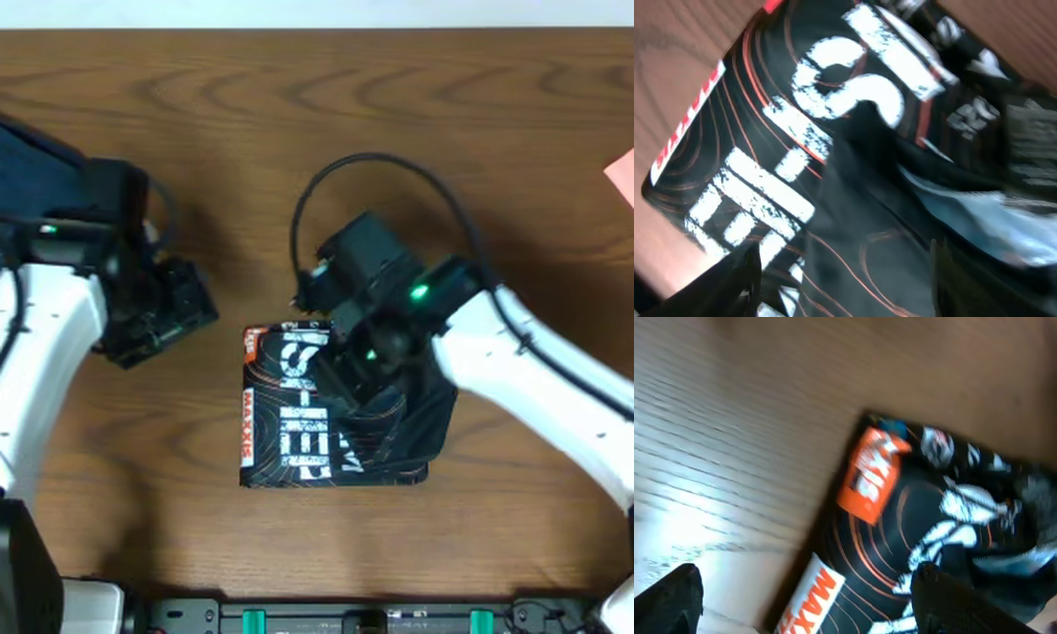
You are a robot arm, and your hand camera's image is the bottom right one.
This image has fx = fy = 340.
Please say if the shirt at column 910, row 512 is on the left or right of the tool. right
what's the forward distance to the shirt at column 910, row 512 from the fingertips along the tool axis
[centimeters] 7.9
